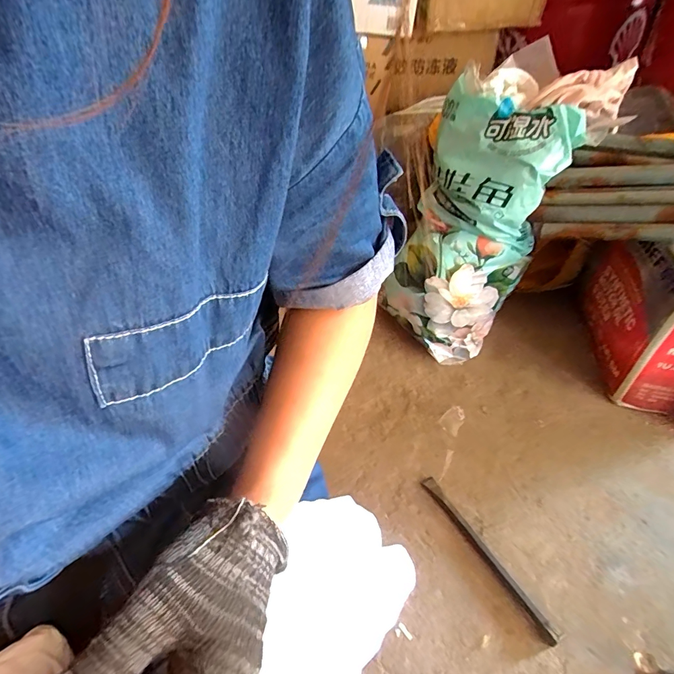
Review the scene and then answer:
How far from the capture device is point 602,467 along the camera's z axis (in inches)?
27.98

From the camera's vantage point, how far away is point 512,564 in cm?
61.1

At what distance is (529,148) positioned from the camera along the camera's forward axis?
2.254 feet

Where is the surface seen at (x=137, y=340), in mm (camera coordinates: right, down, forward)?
(-88, 1, 174)

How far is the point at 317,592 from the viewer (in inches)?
12.49

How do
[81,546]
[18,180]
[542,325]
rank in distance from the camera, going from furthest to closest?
[542,325]
[81,546]
[18,180]

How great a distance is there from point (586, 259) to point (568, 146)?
0.401 metres

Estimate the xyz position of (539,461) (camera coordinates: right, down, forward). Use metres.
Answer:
(0.381, 0.234, 0.738)

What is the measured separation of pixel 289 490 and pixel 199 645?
0.325ft

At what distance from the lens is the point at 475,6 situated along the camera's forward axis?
104.1cm

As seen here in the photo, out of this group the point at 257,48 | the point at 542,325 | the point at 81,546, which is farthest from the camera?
the point at 542,325

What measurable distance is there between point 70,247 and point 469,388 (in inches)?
32.50

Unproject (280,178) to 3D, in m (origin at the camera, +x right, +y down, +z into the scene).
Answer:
(-0.026, -0.072, 0.179)

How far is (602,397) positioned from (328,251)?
0.824 meters

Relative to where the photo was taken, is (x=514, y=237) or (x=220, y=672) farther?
(x=514, y=237)

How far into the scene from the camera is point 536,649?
52.9 centimetres

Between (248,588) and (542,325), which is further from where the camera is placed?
(542,325)

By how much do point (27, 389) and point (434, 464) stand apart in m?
0.689

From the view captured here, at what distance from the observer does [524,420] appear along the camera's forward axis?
2.657 ft

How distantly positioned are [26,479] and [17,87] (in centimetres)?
15.0

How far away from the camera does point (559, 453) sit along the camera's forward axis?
2.445 feet

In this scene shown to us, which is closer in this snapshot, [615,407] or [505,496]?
[505,496]

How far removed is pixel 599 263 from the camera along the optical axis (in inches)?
36.61
